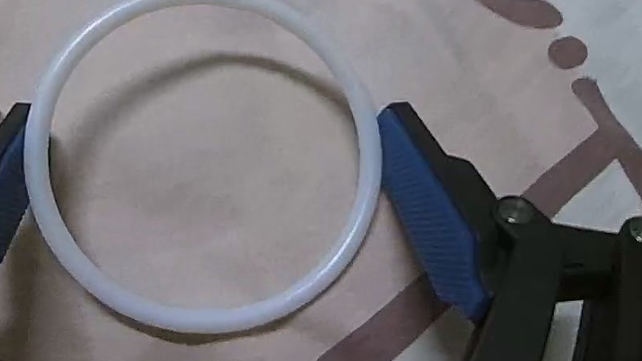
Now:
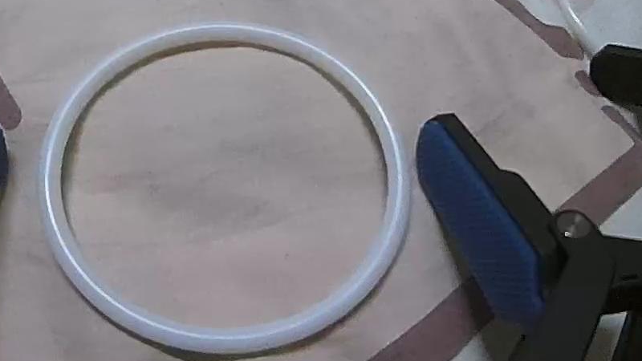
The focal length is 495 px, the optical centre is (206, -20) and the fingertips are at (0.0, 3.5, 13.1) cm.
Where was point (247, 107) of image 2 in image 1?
[220, 109]
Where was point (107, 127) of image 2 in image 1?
[92, 138]
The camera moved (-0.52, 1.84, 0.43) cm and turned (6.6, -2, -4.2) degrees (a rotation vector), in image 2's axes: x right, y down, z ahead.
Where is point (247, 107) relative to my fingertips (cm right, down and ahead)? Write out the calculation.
In image 1: (220, 109)
Lens distortion: small
Without the rotation = (220, 109) rotated by (-6.6, 2, 4.2) degrees = (226, 174)
Shift in y = 174 - 107 = 67 px
Pixels from centre = 174 - (-20) = 194 px
Depth = (focal length × move down - pixels from centre × move ahead) / shift = (495 × 1.84 - 194 × 0.43) / 67 = (910.8 - 83.42) / 67 = 827.38 / 67 = 12.3 cm
Right of the camera = (x - centre x) × depth / focal length = (247 - 206) × 12.3 / 495 = 1.0 cm
Down from the camera = (y - centre y) × depth / focal length = (107 - (-20)) × 12.3 / 495 = 3.2 cm
From the fingertips = (right, down, depth) - fingertips = (1.0, 3.2, 12.3) - (0.0, 3.5, 13.1) = (1.0, -0.3, -0.8) cm
If I closed now, would that point be between the fingertips? yes
